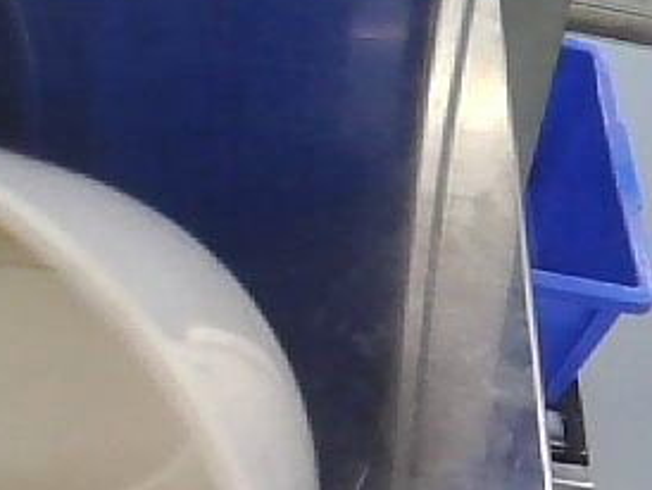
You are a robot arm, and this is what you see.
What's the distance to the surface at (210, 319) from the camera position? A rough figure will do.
12 centimeters
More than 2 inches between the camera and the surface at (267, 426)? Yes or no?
yes
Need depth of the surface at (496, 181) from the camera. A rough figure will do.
45 centimeters
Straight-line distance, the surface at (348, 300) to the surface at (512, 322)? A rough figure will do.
6 centimeters
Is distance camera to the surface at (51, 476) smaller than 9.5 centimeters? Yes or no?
no
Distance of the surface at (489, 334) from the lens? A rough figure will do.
40 centimeters
